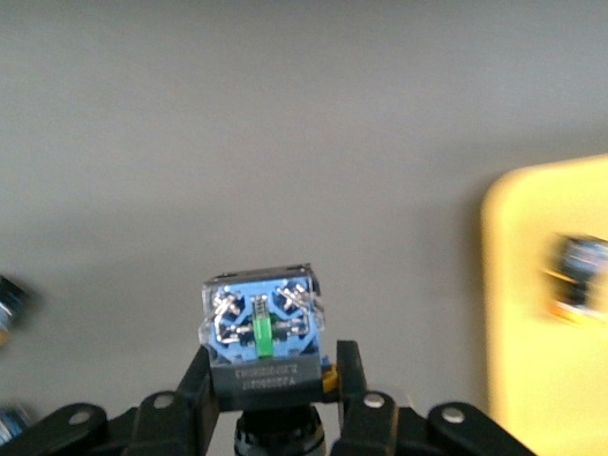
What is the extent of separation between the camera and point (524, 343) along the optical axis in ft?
1.422

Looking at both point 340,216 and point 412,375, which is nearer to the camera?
point 340,216

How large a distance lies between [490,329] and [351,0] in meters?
0.321

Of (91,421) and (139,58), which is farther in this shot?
(139,58)

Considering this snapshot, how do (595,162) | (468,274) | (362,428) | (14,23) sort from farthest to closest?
(468,274) > (595,162) > (14,23) > (362,428)

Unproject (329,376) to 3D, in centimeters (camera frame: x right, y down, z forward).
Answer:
(0.8, 4.5, 13.6)

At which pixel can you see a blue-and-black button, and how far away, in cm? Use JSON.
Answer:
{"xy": [261, 333], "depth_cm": 13.4}

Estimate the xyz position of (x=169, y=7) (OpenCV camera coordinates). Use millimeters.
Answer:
(-104, -170, 336)

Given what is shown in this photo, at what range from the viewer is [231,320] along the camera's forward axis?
0.449 ft

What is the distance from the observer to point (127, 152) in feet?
1.194

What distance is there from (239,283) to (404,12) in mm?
297

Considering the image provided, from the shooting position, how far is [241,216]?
1.262 feet

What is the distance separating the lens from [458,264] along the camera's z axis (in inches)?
16.09

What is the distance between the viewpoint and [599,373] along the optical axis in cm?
45.2

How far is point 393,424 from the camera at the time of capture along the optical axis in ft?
0.359

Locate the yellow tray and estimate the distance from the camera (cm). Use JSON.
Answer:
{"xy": [516, 315], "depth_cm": 42.4}

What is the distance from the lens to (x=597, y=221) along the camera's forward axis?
0.404 m

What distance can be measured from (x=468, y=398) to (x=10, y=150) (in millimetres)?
476

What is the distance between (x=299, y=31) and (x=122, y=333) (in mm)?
304
